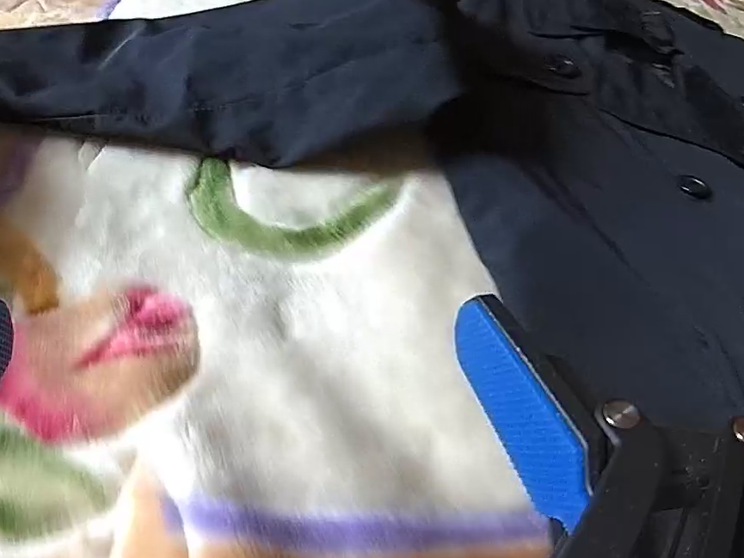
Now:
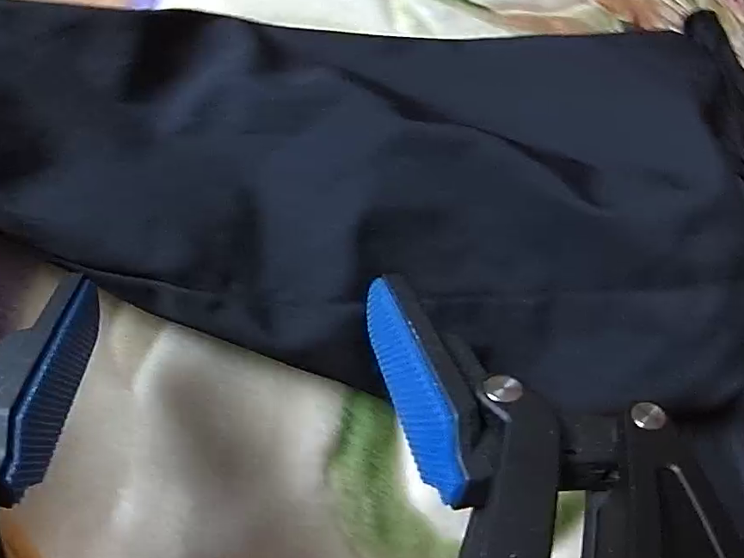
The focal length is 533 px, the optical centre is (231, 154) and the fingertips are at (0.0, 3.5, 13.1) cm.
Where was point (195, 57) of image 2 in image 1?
[116, 37]
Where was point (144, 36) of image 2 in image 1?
[86, 32]
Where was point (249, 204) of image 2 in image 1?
[141, 83]
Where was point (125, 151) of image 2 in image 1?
[80, 76]
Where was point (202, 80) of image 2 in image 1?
[120, 45]
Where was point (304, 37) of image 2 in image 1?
[177, 18]
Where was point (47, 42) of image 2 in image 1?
[40, 43]
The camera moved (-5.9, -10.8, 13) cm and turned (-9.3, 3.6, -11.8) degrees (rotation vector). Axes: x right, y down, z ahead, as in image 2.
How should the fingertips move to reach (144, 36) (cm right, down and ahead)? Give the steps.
Match in image 1: (86, 32)
Lens distortion: too large to triangulate
Depth by eye ≈ 16.8 cm
Right of the camera = (x − centre x) × depth ÷ focal length = (144 − 231) × 16.8 ÷ 533 = -2.7 cm
Down from the camera = (y − centre y) × depth ÷ focal length = (36 − 154) × 16.8 ÷ 533 = -3.7 cm
Offset = (right, down, depth) − fingertips = (-2.7, -3.7, 16.8) − (0.0, 3.5, 13.1) = (-2.7, -7.2, 3.7) cm
Between the fingers? no
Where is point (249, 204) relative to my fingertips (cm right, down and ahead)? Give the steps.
Match in image 1: (141, 83)
Lens distortion: small
With the camera's turn undone = (141, 83) rotated by (9.3, -3.6, 11.8) degrees = (129, -30)
Shift in y = -30 − 204 = -234 px
Pixels from centre = -30 − 154 = -184 px
Depth = (focal length × move down − pixels from centre × move ahead) ÷ shift = (533 × (-10.8) − (-184) × 13) ÷ (-234) = (-5756.4 − (-2392)) ÷ (-234) = -3364.4 ÷ (-234) = 14.4 cm
Right of the camera = (x − centre x) × depth ÷ focal length = (249 − 231) × 14.4 ÷ 533 = 0.5 cm
Down from the camera = (y − centre y) × depth ÷ focal length = (204 − 154) × 14.4 ÷ 533 = 1.4 cm
Offset = (right, down, depth) − fingertips = (0.5, 1.4, 14.4) − (0.0, 3.5, 13.1) = (0.5, -2.1, 1.3) cm
Between the fingers? no
